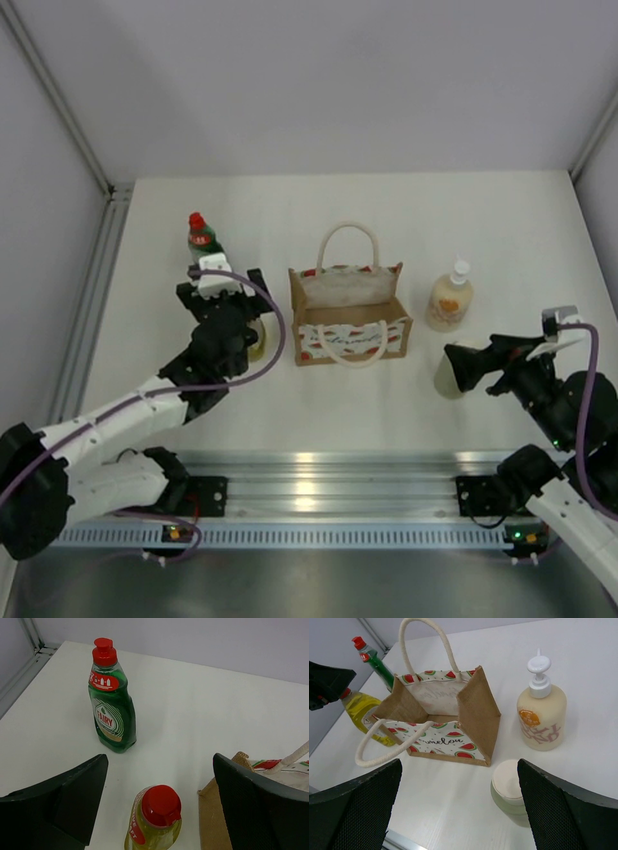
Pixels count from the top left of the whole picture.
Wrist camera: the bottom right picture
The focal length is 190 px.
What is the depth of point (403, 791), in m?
0.444
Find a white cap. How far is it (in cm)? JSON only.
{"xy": [508, 787], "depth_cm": 21.1}
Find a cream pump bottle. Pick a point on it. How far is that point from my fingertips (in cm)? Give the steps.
Where the fingertips would meet: pixel (458, 761), depth ≈ 14.9 cm
Cream pump bottle: pixel (541, 714), depth ≈ 28.5 cm
Ahead = object depth − fingertip depth = 28.5 − 14.9 = 13.6 cm
Right of the fingertips ≈ 12.2 cm
Down from the fingertips ≈ -5.1 cm
Total distance = √(ahead² + right² + down²) = √(13.6² + 12.2² + (-5.1)²) = 19.0 cm
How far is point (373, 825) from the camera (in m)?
0.101
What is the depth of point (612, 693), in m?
0.385
